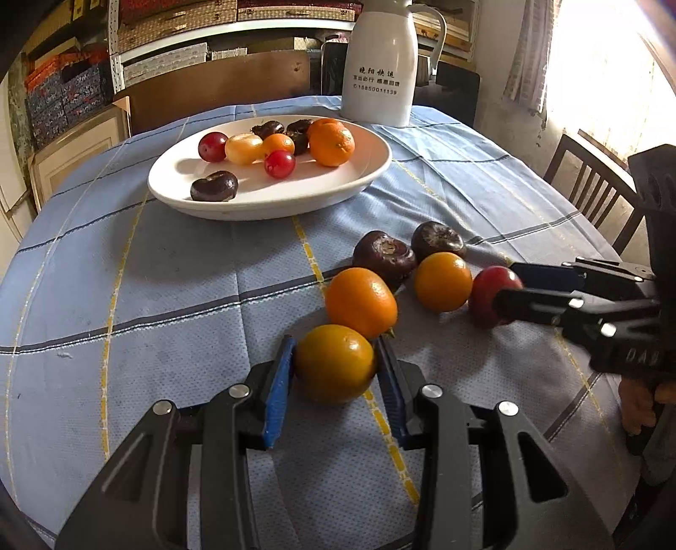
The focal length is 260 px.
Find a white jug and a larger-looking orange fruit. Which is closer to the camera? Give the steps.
White jug: pixel (381, 64), depth ≈ 32.7 cm
Larger-looking orange fruit: pixel (360, 302), depth ≈ 12.6 cm
Comparison: 12.6 < 32.7
Closer: larger-looking orange fruit
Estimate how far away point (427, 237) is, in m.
0.175
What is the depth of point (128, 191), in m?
0.245
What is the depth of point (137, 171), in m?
0.282
